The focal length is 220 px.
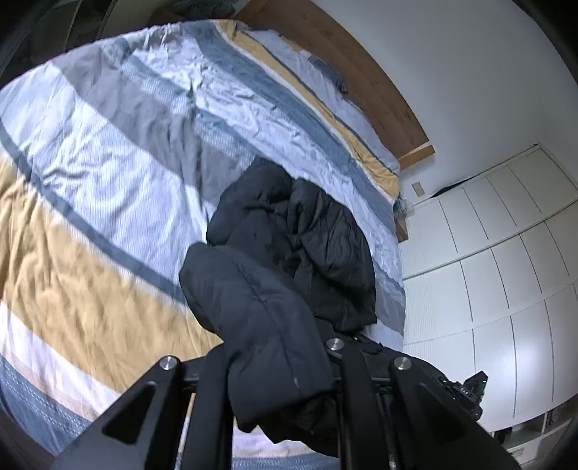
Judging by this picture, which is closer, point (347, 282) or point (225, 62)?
point (347, 282)

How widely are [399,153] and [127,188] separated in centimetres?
188.2

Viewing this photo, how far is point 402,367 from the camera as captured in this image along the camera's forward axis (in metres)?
0.060

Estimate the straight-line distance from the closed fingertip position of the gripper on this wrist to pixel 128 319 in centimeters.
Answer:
26.1

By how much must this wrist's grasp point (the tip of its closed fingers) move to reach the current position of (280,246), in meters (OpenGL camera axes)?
(-0.010, 0.030, -0.250)

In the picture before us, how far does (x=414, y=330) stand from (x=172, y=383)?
1.728 m

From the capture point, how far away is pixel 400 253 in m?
1.842

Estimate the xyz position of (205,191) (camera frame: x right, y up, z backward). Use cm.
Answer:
(-16.5, 10.5, -42.1)

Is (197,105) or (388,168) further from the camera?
(388,168)

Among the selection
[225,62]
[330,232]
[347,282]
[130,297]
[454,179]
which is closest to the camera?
[130,297]

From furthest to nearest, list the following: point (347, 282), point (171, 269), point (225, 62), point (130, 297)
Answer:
1. point (225, 62)
2. point (347, 282)
3. point (171, 269)
4. point (130, 297)

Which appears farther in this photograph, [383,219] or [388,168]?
[388,168]

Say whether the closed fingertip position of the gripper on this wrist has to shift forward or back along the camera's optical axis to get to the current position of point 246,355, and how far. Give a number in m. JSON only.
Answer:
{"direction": "back", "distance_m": 0.054}

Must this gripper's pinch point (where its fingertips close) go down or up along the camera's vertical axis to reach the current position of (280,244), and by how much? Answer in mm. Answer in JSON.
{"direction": "up", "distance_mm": 32}

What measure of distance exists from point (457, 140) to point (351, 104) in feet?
3.327

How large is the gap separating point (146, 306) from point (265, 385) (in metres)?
0.286

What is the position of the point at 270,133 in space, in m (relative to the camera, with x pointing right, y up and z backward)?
(-0.053, 0.363, -0.667)

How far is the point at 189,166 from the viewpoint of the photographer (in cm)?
40.3

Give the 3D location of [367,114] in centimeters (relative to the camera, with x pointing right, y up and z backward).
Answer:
(61.7, 98.1, -140.7)

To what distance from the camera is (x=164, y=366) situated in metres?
0.063

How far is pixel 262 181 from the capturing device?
0.432 meters

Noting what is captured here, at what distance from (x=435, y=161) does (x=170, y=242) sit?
2.085 meters

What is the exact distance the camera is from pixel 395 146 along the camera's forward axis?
1.546 metres

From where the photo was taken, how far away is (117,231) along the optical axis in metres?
0.269

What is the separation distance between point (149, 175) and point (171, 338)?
280 millimetres

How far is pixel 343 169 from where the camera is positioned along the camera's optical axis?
3.239ft

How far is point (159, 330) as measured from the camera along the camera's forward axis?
27.4 centimetres
